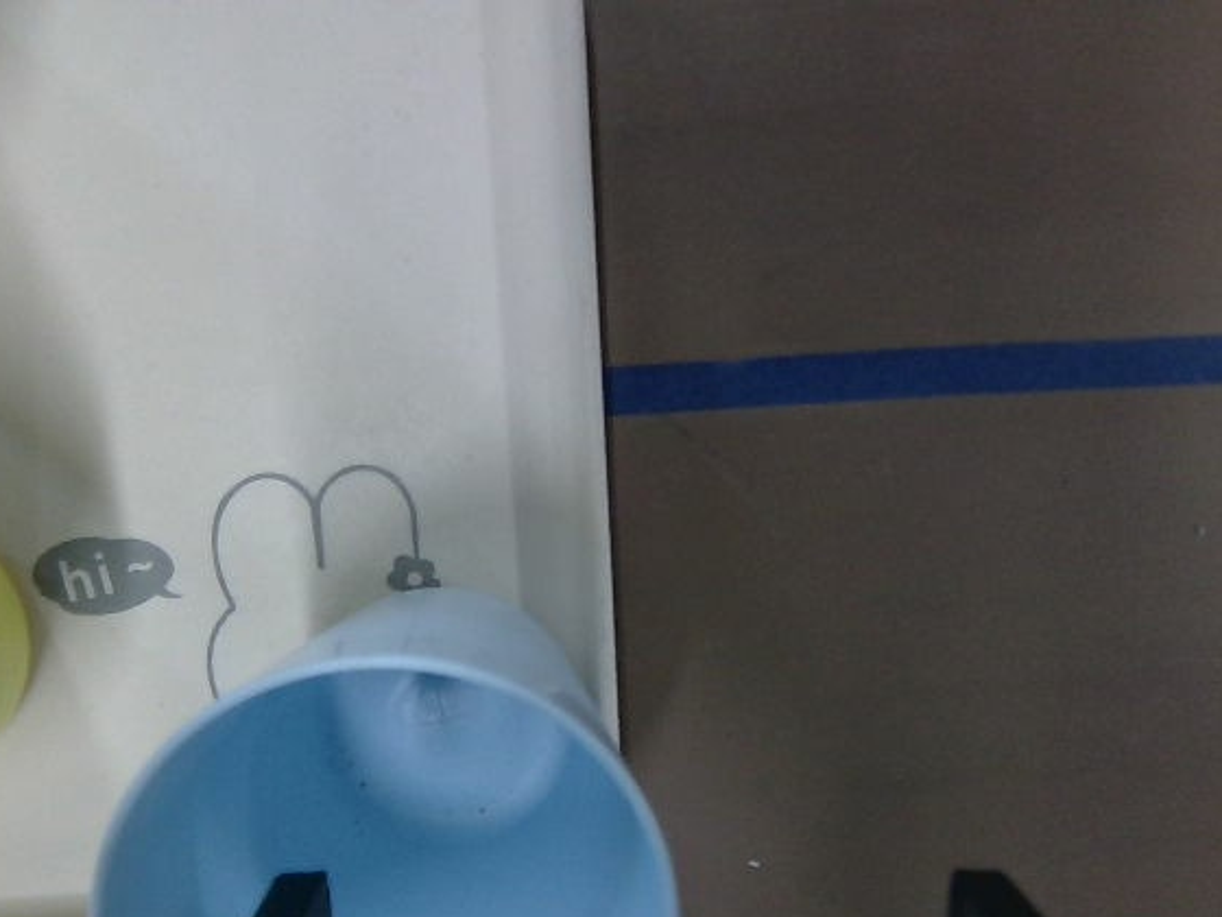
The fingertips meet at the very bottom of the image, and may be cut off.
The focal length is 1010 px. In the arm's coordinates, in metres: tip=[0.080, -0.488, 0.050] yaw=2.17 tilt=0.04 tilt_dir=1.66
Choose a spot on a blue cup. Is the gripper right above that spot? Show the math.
Blue cup: pixel (426, 758)
Spot straight below the gripper: (649, 891)
Gap right in the picture: about -0.042 m
Gap up in the picture: about 0.003 m
Picture right, in the arm's axes = (cos(yaw), sin(yaw)) = (cos(2.17), sin(2.17)) = (-0.564, 0.826)
Picture up, in the arm's axes = (-sin(yaw), cos(yaw)) = (-0.826, -0.564)
Move = gap right * picture right + gap up * picture up = -0.042 * (-0.564, 0.826) + 0.003 * (-0.826, -0.564) = (0.021, -0.036) m
New position = tip + move = (0.080, -0.488) + (0.021, -0.036) = (0.101, -0.524) m
Distance to move = sqrt(0.021^2 + (-0.036)^2) = 0.042 m
Lined up (within 0.02 m)? 0.042 >= 0.02, so no
